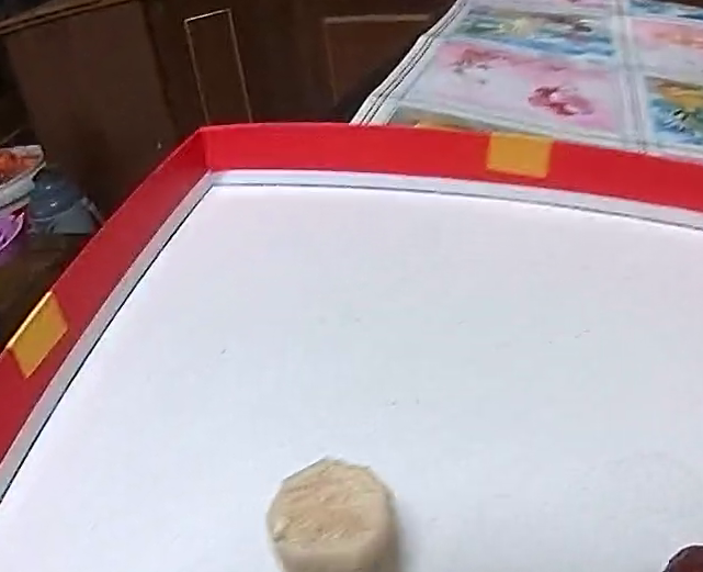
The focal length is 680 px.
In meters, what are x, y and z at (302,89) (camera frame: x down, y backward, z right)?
(-0.458, -1.517, -0.112)

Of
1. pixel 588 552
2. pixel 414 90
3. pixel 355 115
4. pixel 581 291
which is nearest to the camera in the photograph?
pixel 588 552

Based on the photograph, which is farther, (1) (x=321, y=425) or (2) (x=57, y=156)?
(2) (x=57, y=156)

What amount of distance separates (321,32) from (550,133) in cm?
117.7

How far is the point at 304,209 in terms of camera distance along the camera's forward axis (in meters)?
0.273

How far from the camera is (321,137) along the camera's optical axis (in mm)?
281

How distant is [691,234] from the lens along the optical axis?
253 mm

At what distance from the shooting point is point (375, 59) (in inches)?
55.84

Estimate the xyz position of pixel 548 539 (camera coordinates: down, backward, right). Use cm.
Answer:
(5.7, -14.4, 4.6)

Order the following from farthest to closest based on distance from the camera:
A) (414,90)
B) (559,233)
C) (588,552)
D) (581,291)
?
(414,90) > (559,233) > (581,291) > (588,552)

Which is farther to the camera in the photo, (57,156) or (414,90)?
(57,156)

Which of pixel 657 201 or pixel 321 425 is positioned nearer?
pixel 321 425

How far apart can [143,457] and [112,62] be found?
143.1cm

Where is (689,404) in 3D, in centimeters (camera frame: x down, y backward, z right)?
(3.0, -17.7, 9.8)

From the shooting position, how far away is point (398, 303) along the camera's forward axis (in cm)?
21.9

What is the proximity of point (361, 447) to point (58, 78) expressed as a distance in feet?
5.120

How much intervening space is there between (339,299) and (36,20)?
4.912 ft

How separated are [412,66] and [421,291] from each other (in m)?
0.257

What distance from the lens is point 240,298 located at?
227mm

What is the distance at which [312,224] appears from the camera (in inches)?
10.35

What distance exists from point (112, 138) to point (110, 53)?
0.227 m

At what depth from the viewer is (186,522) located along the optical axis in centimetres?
15.4

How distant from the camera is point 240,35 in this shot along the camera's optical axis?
1.426 m
